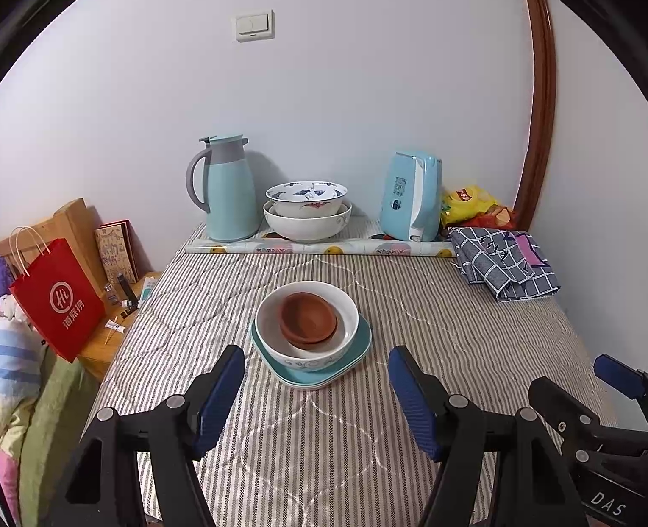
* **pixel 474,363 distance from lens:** 12.6 inches
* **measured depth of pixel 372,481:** 7.8 inches
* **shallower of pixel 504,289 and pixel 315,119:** pixel 504,289
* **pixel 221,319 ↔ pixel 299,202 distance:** 10.2 inches
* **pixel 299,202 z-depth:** 19.3 inches
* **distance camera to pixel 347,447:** 9.2 inches
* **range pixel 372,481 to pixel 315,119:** 27.0 inches
